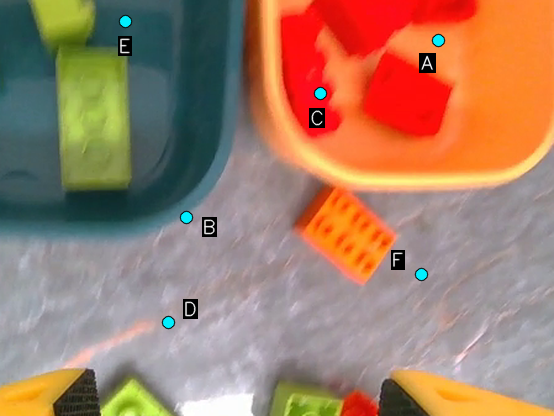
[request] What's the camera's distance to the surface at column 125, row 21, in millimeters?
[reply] Roughly 242 millimetres.
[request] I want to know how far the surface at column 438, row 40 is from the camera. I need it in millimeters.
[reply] It's roughly 307 millimetres from the lens.
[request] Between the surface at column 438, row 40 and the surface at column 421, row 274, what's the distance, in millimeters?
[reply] About 145 millimetres apart.
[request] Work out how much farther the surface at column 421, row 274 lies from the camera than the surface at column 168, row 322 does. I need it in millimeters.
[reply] Something like 57 millimetres.
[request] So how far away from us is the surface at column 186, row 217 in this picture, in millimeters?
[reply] That's 258 millimetres.
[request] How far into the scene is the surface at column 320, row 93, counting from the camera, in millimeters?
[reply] It's roughly 248 millimetres from the lens.
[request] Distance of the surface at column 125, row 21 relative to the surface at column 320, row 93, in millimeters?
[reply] approx 106 millimetres
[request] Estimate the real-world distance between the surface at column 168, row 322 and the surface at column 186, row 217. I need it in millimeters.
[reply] Somewhere around 57 millimetres.
